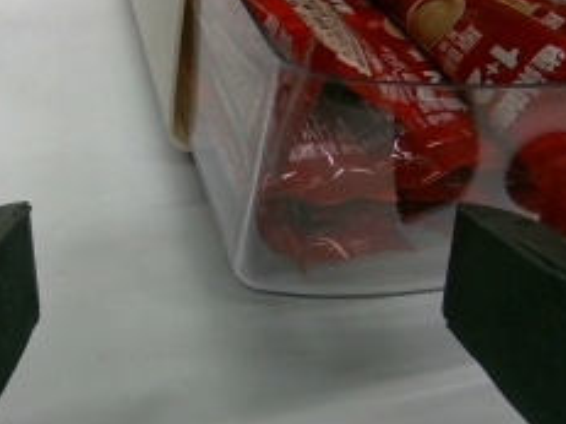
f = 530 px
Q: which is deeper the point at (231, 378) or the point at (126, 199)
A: the point at (126, 199)
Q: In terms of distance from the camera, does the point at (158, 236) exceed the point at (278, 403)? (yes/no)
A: yes
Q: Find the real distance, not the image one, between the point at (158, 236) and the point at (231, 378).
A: 0.047 meters
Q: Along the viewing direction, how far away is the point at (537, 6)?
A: 0.142 meters
